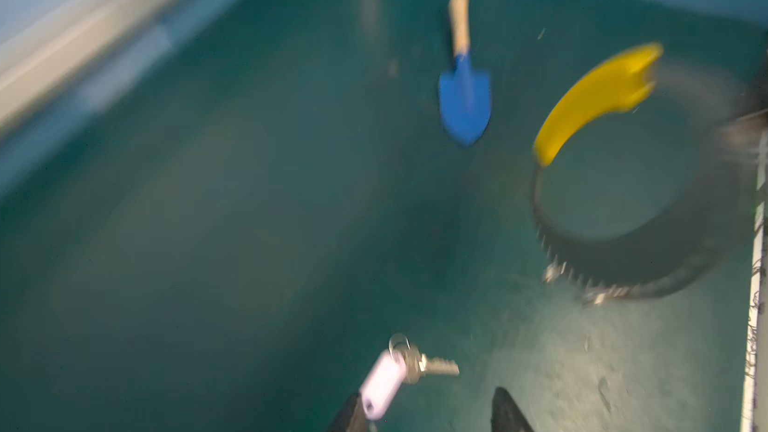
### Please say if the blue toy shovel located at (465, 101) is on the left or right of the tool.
right

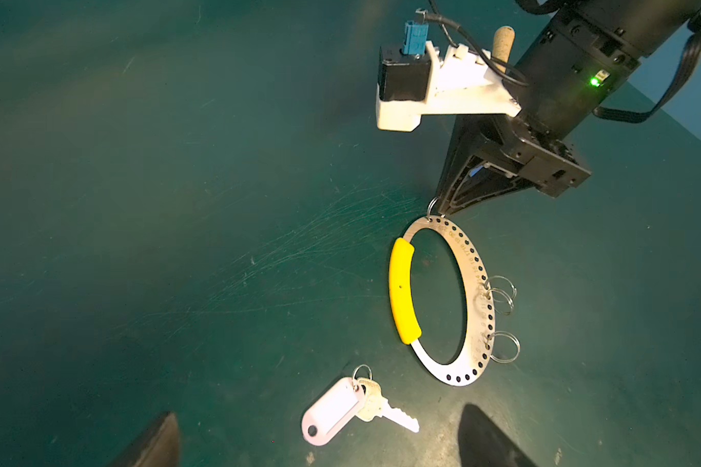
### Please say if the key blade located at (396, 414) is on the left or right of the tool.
right

